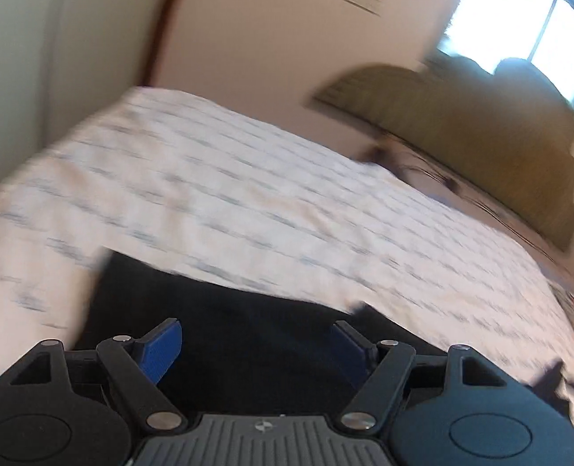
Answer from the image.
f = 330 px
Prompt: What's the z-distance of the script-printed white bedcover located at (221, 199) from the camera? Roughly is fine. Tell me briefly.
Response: Approximately 0.43 m.

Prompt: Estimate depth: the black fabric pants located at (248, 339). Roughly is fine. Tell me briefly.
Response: I'd estimate 0.28 m.

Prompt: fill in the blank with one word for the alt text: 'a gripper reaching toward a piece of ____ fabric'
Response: black

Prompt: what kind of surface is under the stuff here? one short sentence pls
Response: it's a pale, soft-looking cloth with a faint blurry print, probably on a bed.

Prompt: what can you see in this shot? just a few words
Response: dark cloth, printed pale cover, gripper fingers

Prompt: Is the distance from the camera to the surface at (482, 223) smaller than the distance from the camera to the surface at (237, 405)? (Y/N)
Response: N

